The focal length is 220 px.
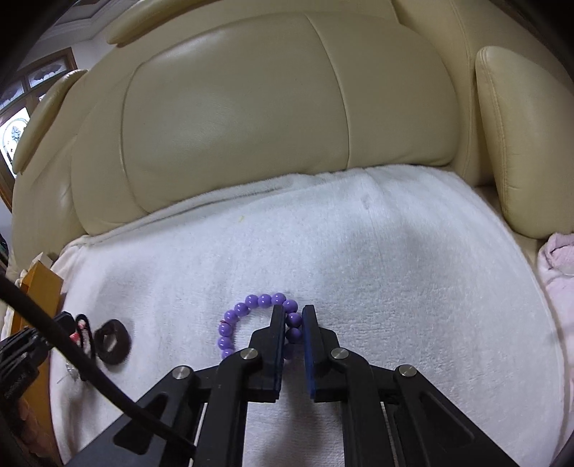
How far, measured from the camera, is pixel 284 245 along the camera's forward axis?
174 mm

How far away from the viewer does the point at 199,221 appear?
222mm

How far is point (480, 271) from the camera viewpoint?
0.404 ft

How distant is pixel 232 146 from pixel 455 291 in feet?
0.80

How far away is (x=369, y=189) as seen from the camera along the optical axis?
0.20m

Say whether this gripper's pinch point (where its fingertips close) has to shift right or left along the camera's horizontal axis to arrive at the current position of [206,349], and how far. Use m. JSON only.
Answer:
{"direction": "left", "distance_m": 0.058}

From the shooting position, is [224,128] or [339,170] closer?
[224,128]

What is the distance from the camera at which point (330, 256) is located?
0.16m

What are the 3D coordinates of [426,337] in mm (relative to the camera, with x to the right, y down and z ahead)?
(81, 50, 106)

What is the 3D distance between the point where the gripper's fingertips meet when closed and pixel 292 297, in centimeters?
1.6

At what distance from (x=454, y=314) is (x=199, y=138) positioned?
280 mm

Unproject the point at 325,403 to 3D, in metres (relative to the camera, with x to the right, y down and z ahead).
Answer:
(0.019, 0.081, 0.098)

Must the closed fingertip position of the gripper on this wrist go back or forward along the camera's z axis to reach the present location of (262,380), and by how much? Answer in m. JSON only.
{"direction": "back", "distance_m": 0.060}

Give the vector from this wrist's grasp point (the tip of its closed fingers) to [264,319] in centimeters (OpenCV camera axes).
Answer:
(-1.8, 0.6, 0.9)

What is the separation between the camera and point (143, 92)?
183 mm

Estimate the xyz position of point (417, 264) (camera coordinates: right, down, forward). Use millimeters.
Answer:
(90, 9, 138)

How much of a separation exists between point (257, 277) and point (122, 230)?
247 millimetres

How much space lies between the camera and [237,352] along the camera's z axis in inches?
3.12

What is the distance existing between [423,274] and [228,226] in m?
0.17

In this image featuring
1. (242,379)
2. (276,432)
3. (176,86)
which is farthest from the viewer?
(176,86)

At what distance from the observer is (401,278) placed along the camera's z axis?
0.14 metres

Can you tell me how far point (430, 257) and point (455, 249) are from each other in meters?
0.03

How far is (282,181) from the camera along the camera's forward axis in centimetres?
22.8

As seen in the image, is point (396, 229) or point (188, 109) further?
point (188, 109)

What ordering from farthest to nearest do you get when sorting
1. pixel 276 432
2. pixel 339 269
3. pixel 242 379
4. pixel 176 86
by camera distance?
pixel 176 86 > pixel 339 269 > pixel 276 432 > pixel 242 379

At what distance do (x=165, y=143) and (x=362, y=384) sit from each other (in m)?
0.28
